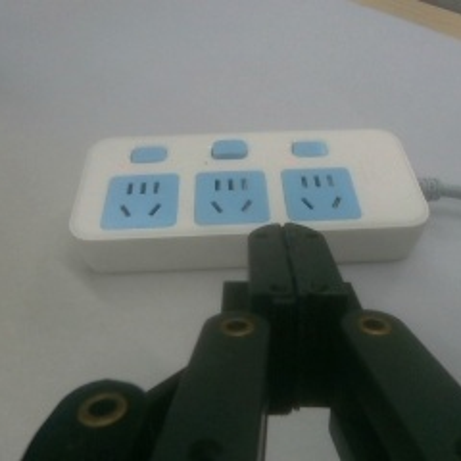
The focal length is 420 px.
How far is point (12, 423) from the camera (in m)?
0.16
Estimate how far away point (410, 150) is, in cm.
26.6
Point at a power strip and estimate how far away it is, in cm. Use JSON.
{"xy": [179, 193], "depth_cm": 19.9}
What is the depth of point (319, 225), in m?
0.19
